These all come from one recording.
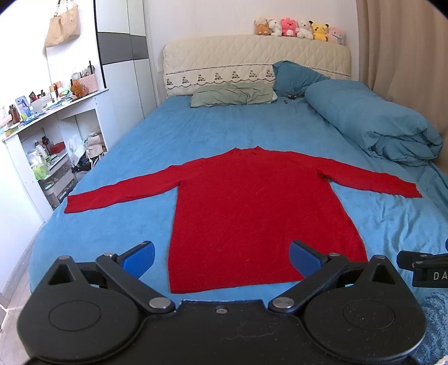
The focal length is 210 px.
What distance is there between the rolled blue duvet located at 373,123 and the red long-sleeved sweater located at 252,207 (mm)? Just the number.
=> 656
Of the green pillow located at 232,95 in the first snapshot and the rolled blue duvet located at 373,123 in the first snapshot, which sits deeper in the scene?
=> green pillow
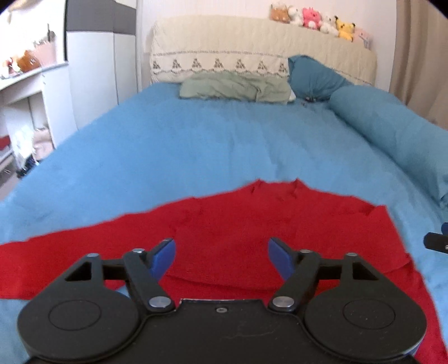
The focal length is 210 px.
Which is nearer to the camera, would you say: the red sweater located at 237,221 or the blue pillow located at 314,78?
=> red sweater
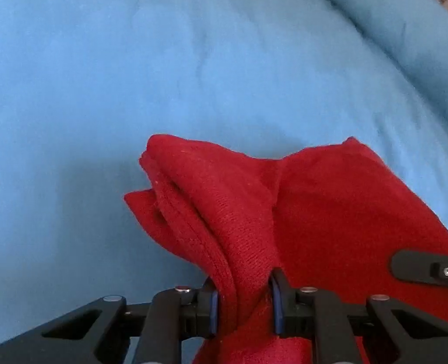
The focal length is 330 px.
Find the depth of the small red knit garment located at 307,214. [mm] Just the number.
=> 211
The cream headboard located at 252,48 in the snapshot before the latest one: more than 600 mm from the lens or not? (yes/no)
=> yes
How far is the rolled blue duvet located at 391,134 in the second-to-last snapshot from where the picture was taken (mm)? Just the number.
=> 522
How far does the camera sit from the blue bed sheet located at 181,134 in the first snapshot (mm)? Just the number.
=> 982
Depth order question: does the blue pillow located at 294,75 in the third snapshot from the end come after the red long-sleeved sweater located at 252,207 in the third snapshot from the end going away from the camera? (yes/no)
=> yes
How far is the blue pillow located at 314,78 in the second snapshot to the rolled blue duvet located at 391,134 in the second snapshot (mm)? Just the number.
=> 806
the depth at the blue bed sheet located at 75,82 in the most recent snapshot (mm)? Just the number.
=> 307
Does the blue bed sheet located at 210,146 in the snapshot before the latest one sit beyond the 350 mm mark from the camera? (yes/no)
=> yes
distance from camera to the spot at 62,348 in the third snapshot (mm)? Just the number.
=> 63
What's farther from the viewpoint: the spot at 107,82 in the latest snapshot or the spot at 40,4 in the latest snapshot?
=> spot at 40,4 in the latest snapshot
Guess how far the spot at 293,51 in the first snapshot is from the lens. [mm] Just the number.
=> 1429
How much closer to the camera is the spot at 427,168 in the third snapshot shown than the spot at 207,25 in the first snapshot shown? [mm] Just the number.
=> 1027
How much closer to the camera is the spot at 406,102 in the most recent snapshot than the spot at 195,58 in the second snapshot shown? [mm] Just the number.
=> 687
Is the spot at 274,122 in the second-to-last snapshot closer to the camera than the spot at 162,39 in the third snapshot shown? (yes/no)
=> no
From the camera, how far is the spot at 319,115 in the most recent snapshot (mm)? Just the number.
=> 398
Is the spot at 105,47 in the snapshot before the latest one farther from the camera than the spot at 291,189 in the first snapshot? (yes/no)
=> yes
